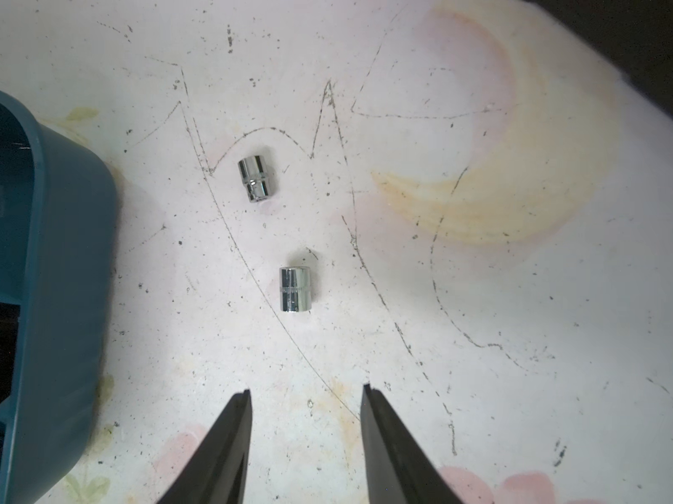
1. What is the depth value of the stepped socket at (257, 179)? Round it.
18 centimeters
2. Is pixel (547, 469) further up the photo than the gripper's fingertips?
no
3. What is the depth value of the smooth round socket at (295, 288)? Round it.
17 centimeters
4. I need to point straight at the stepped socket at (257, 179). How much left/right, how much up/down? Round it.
left: 3 centimeters and up: 4 centimeters
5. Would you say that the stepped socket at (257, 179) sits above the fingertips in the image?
yes
